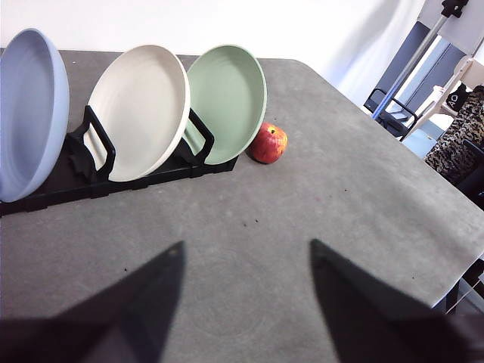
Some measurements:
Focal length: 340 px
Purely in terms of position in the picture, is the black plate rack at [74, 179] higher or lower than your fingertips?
higher

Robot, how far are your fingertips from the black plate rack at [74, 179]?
423 mm

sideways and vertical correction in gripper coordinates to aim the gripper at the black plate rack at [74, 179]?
240 mm to the left and 93 mm down

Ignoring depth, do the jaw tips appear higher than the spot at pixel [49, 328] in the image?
yes

